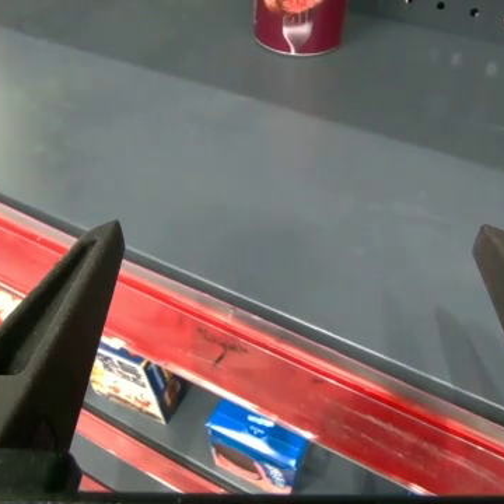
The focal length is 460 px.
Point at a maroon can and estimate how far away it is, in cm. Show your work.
Pixel: (297, 25)
Edges: (255, 28), (342, 28)
Size in pixels = 342 − 255 = 87 px
Actual size ≈ 6.8 cm
Distance from the camera = focal length × actual size ÷ size in pixels = 460 × 6.8 ÷ 87 = 36.0 cm
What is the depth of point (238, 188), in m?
0.251
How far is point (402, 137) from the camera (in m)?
0.281
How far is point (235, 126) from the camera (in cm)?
28.7
